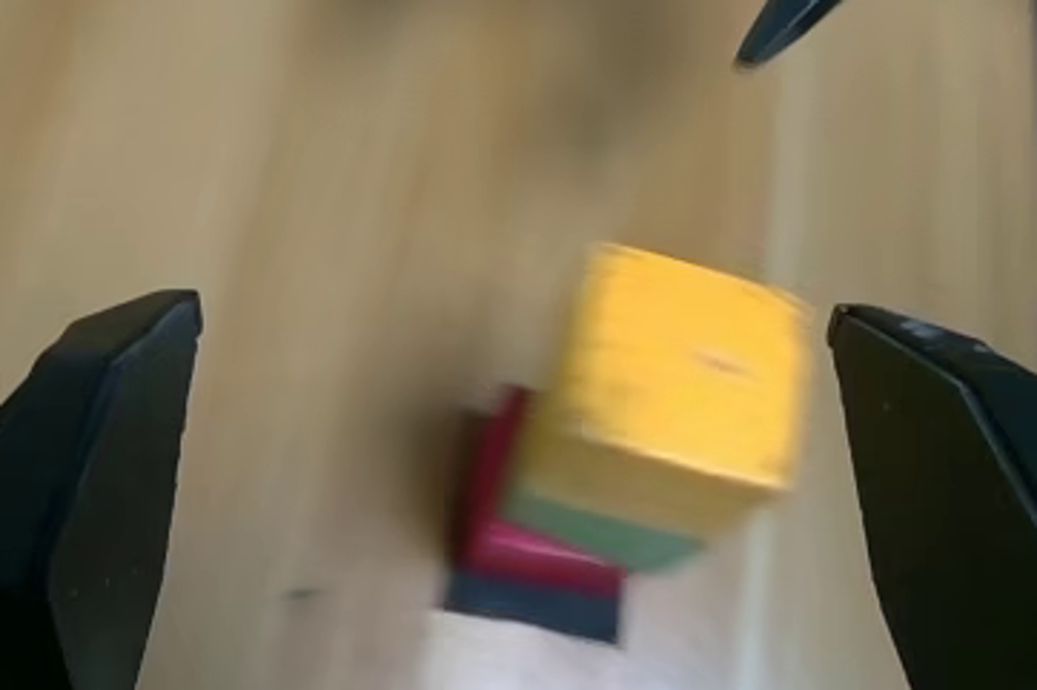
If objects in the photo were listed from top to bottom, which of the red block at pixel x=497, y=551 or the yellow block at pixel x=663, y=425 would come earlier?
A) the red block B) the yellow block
B
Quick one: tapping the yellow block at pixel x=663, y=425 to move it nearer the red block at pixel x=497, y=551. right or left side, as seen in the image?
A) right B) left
A
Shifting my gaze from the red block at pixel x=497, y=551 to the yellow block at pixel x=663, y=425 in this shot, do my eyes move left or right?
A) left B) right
B
